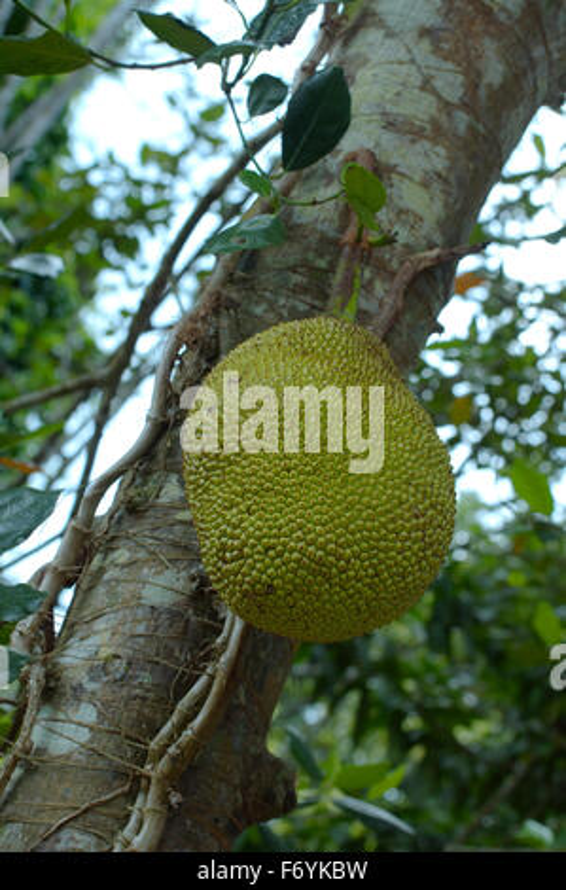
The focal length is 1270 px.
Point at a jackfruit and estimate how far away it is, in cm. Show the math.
Position in the image: (315, 487)
Edge pixels: (281, 324), (349, 635)
Apparent size = sqrt((349 - 281)**2 + (635 - 324)**2) = 318 px
True size ~ 30.3 cm
Depth = focal length * true size / apparent size = 1270 * 30.3 / 318 = 121.0 cm
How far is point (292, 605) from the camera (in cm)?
118.7
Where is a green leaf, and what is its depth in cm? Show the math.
Position in the image: (315, 120)
Edge pixels: (292, 169), (339, 69)
Apparent size = sqrt((339 - 292)**2 + (169 - 69)**2) = 110 px
True size ~ 11.6 cm
Depth = focal length * true size / apparent size = 1270 * 11.6 / 110 = 133.9 cm
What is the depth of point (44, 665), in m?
1.280
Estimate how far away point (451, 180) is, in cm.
155.2
